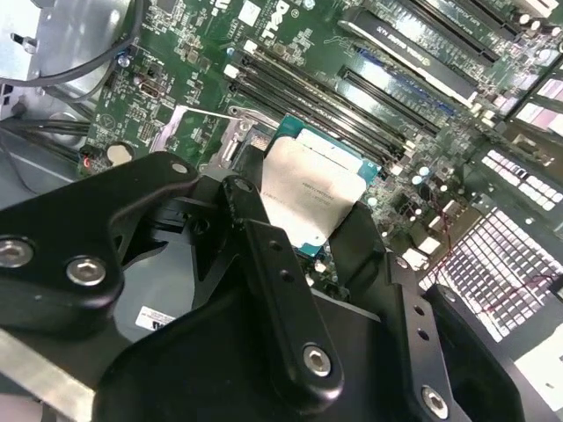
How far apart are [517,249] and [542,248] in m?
0.017

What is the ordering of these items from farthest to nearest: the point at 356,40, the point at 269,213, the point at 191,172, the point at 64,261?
the point at 356,40 > the point at 269,213 > the point at 191,172 > the point at 64,261

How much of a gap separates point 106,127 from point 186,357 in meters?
0.270

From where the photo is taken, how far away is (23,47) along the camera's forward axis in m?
0.179

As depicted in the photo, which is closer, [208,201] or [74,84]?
[208,201]

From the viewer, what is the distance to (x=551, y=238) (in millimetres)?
216

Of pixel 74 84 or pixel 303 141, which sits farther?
pixel 74 84

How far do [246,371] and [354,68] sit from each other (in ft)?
0.805

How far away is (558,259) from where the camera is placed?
0.207 metres

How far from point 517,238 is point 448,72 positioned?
0.130 m

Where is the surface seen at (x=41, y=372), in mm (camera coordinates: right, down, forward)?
(-38, 26, 55)

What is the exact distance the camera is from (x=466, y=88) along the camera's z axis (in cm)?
19.9

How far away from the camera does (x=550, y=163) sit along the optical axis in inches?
8.72

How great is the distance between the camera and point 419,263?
0.311 metres

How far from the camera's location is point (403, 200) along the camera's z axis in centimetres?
31.3

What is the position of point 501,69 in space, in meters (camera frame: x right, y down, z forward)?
(0.166, -0.105, 0.258)

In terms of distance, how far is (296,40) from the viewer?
0.250 meters

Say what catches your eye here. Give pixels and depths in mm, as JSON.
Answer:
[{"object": "cpu", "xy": [312, 193], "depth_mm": 149}]
